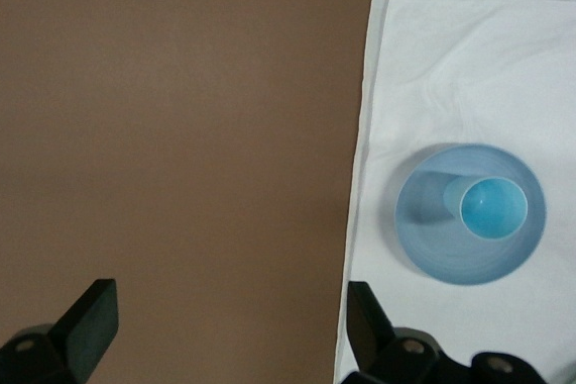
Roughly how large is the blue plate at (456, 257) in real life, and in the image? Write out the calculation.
Actual span ~ 20.0 cm
Edges: (395, 214), (546, 214)
Span in pixels = 546 - 395 = 151 px
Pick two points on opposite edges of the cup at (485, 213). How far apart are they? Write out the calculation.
Actual span ~ 8.1 cm
Edges: (485, 177), (485, 238)
Span in pixels = 238 - 177 = 61 px
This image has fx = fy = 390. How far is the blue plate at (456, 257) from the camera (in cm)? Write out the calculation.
Depth = focal length * actual span / span in pixels = 390 * 20.0 / 151 = 51.7 cm
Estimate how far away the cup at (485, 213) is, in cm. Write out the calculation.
Depth = focal length * actual span / span in pixels = 390 * 8.1 / 61 = 51.8 cm
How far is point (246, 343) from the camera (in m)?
0.597
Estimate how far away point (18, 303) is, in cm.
62.1
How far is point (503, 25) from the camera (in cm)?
51.7
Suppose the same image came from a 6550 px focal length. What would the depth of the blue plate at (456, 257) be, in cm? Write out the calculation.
Depth = focal length * actual span / span in pixels = 6550 * 20.0 / 151 = 867.5 cm
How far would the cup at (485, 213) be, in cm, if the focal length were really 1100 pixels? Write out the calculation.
Depth = focal length * actual span / span in pixels = 1100 * 8.1 / 61 = 146.1 cm
